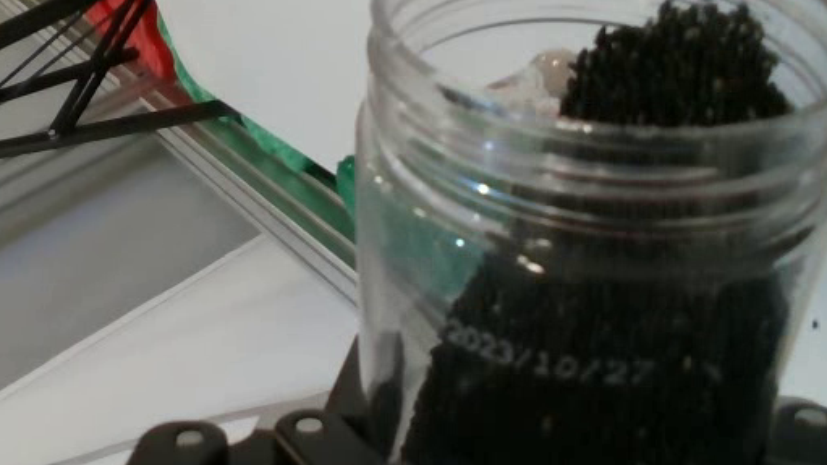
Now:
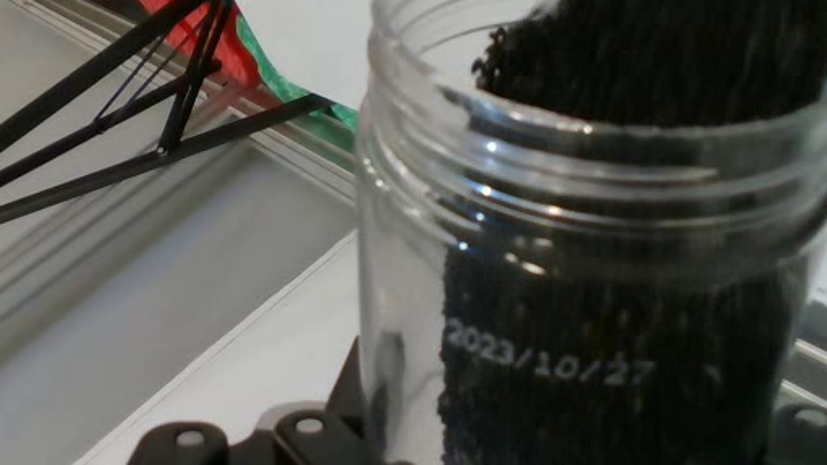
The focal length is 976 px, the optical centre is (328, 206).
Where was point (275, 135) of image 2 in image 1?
[182, 135]
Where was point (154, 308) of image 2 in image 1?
[26, 294]
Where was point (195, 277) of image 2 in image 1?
[74, 268]
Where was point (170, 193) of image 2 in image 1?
[65, 177]
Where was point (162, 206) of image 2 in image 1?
[54, 189]
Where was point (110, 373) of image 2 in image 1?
out of view
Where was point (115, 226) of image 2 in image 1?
[1, 202]
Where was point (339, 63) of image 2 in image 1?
[246, 75]
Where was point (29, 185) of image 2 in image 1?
out of view
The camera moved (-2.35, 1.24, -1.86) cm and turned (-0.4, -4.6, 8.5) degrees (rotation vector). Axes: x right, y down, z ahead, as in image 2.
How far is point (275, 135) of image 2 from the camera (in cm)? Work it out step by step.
Same point in image 1: (182, 135)
Lens distortion: small
With the camera's turn undone = (182, 135) rotated by (0.4, 4.6, -8.5) degrees = (252, 145)
Parallax in x = 252 − 275 = -23 px
Pixels from centre = 252 − 328 = -76 px
Depth = (focal length × move right − pixels from centre × move ahead) / parallax = (976 × (-2.35) − (-76) × (-1.86)) / (-23) = (-2293.6 − 141.36) / (-23) = -2434.96 / (-23) = 105.9 cm
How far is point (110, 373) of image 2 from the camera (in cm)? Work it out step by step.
Same point in image 1: out of view, so can't triangulate
Estimated depth ≈ 96.1 cm
